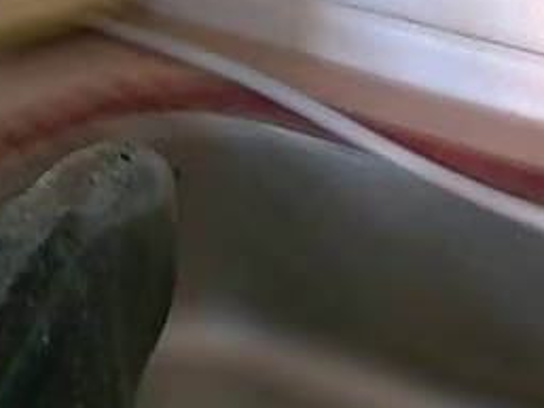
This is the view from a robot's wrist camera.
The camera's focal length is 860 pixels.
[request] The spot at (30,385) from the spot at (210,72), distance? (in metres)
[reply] I get 0.438 meters.
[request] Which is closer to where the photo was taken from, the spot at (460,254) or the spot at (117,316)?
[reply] The spot at (117,316).
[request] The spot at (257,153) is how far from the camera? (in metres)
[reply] It's 0.462 meters away.
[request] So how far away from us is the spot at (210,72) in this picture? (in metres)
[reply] Estimated at 0.495 meters.
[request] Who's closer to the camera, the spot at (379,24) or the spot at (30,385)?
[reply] The spot at (30,385) is closer.
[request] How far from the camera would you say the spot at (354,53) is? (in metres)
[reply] Approximately 0.517 meters.
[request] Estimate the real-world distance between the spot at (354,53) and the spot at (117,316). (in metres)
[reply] About 0.452 meters, straight-line.
